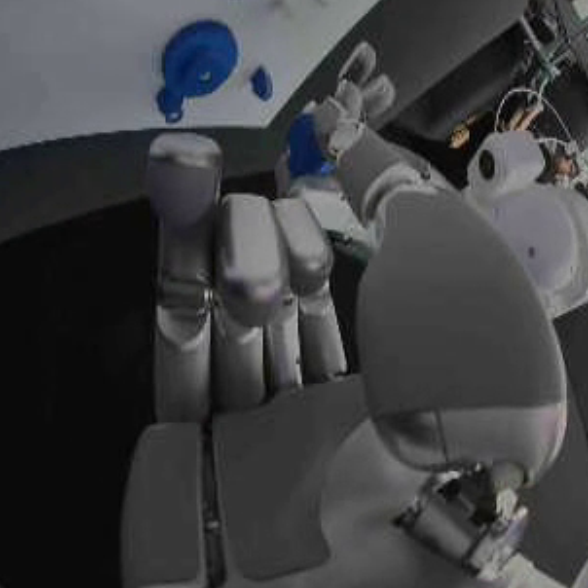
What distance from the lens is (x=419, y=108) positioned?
1.108 m

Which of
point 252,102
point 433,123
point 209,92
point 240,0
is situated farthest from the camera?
point 433,123

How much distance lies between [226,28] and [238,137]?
0.175 metres

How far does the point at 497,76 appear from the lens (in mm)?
795

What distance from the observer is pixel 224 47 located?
0.515 feet

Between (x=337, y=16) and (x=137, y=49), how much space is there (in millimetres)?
180

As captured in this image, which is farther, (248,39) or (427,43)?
(427,43)

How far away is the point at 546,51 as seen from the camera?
1.712 feet

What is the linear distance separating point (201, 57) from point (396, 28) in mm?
255

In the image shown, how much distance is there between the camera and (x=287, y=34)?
0.616 ft

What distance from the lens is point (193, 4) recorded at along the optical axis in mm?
124

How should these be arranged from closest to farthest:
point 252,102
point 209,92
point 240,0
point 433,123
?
point 240,0, point 209,92, point 252,102, point 433,123

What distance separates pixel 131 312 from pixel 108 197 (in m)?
0.288

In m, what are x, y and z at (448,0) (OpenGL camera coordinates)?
(0.196, 0.308, -0.211)

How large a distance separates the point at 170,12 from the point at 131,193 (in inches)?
8.62

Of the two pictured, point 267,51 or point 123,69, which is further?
point 267,51

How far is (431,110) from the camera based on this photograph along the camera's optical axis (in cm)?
110.7

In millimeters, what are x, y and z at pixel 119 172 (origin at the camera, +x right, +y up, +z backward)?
(-196, 95, -246)

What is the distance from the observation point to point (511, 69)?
75.3 centimetres

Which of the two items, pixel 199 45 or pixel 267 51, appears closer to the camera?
pixel 199 45

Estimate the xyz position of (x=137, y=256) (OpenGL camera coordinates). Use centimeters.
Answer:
(-34.6, 5.2, -53.3)

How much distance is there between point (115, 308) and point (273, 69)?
1.588 feet

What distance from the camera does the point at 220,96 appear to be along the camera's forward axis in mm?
226
